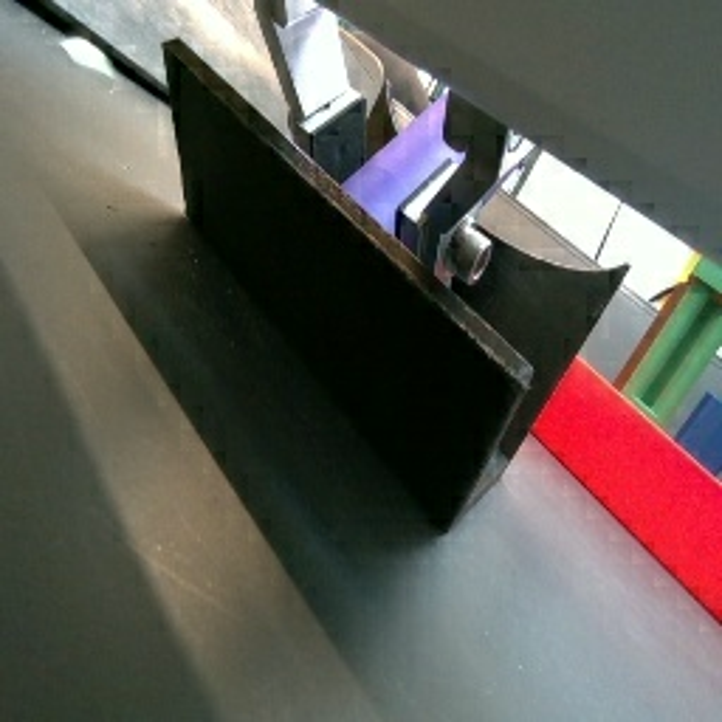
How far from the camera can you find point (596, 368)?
1.764 ft

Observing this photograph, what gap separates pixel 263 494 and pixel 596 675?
91 mm

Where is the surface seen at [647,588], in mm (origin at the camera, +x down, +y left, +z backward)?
(80, -138, -204)

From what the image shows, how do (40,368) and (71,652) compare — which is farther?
(40,368)

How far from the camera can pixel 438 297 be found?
0.084 metres

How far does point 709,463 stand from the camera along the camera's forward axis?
39.9 cm

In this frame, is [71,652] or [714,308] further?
[714,308]

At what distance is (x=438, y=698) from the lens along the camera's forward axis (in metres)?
0.068

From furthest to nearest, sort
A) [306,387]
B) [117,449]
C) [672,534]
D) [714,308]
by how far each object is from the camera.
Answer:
[714,308] > [672,534] > [306,387] > [117,449]

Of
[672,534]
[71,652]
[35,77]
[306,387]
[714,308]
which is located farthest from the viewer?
[714,308]

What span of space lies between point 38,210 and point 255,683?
0.090 m

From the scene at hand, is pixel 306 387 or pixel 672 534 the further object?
pixel 672 534

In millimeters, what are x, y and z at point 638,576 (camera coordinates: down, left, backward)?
(78, -137, -209)

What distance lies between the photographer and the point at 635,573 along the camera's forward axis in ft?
0.692

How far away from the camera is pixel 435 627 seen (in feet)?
0.263

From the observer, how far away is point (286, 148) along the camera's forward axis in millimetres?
105

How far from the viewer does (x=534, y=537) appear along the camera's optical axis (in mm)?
152

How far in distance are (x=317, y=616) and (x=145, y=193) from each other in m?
0.127

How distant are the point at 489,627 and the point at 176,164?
0.624 ft

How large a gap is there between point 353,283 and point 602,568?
0.496 feet

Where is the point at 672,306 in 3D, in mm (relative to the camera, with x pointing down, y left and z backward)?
(-39, -300, -409)

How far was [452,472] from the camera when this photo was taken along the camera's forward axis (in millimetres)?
98

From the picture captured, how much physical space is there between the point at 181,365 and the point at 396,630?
5.5cm
